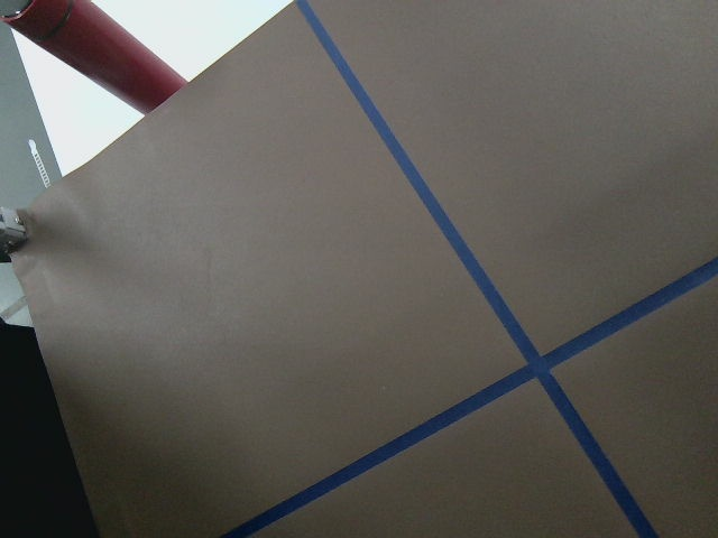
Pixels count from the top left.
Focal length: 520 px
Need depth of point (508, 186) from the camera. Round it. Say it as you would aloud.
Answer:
Thirty-nine centimetres
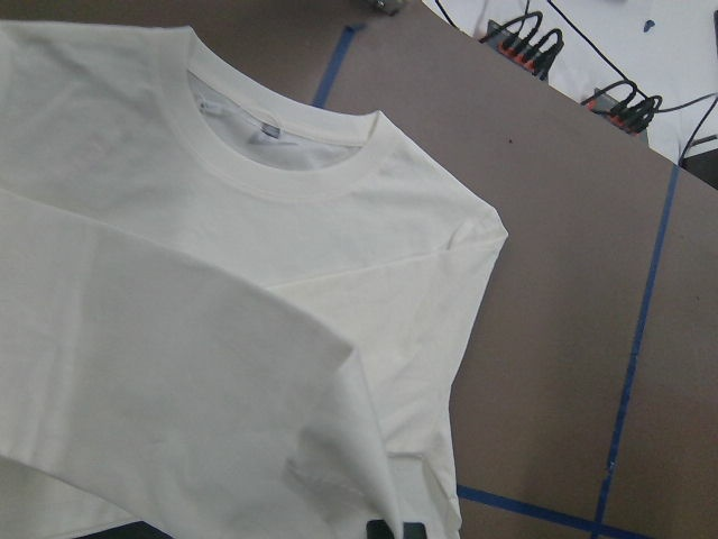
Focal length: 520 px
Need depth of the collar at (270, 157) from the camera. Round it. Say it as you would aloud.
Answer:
Thirty-eight centimetres
